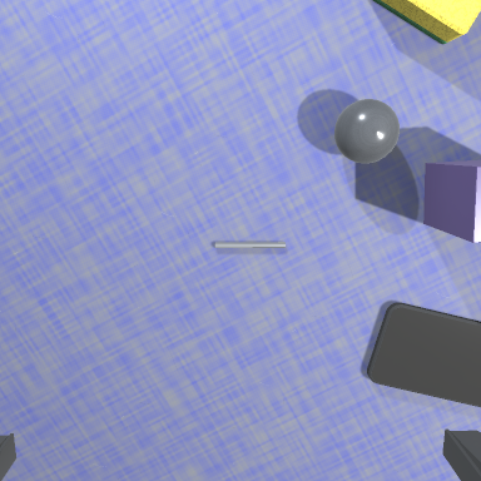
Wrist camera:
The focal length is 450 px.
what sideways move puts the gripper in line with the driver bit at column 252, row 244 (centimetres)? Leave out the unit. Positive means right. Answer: 1.8
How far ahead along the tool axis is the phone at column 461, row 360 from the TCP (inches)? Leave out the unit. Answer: 9.1
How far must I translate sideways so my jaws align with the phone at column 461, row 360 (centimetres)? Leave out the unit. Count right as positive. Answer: 18.3
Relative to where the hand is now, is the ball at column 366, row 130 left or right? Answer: right
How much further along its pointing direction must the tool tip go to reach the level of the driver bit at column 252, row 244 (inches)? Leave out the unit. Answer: 9.4
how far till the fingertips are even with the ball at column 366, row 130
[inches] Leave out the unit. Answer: 7.9
